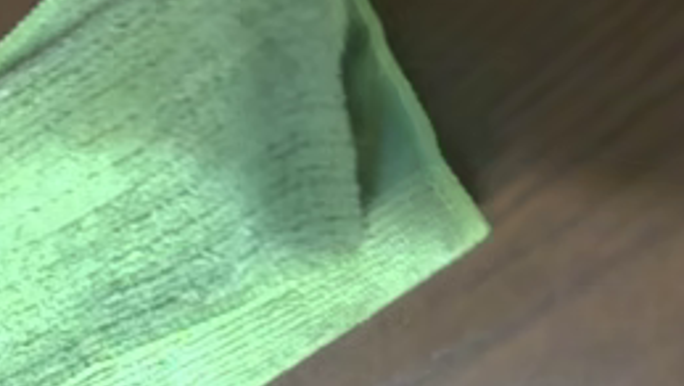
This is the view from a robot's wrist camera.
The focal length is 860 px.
Operator: Distance of pixel (56, 46) relative to pixel (521, 313) in cm? Round it.
Robot: 12cm
Operator: Between pixel (14, 154) and pixel (635, 146), how far is it in cm? Round it.
Robot: 14cm
Operator: Depth estimate for pixel (521, 313), please. In cm, please. Round it.
Robot: 20cm
Operator: Camera distance of pixel (120, 115) in cm? Round it.
Robot: 19cm
Operator: What's the depth of pixel (62, 326) in this frame in cm? Round it.
Robot: 20cm
